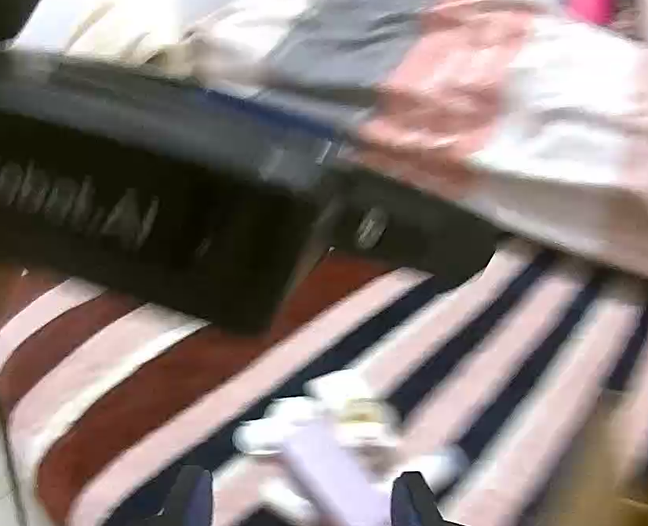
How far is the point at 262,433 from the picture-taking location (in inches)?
13.24

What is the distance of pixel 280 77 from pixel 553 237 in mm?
438

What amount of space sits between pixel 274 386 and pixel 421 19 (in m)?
0.572

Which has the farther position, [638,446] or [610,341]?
[610,341]

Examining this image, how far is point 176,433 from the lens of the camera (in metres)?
0.348

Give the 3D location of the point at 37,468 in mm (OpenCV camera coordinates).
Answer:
(-252, 170, 339)

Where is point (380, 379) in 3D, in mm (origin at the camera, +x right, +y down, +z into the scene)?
(47, 95, 386)

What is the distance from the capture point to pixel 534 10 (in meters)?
0.622

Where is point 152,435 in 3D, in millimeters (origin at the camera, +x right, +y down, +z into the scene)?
(-136, 133, 346)

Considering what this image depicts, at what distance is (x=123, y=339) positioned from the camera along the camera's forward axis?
1.444 feet

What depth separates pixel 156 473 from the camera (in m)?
0.317

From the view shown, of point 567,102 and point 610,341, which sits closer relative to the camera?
point 610,341

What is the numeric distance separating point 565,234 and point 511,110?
6.37 inches

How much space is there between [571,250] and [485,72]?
0.822 ft

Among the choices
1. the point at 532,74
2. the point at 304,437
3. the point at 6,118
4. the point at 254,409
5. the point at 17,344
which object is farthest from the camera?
the point at 532,74

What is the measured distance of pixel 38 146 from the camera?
2.53 inches

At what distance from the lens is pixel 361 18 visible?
2.235 ft

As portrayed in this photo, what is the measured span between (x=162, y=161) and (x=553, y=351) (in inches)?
16.56

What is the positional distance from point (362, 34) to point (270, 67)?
0.480 ft

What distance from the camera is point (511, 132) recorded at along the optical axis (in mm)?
530

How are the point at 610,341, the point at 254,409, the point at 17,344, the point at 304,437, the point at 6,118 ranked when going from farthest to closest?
the point at 17,344
the point at 610,341
the point at 254,409
the point at 304,437
the point at 6,118

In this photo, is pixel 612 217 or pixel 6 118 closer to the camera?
pixel 6 118

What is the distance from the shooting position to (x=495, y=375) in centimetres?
38.4
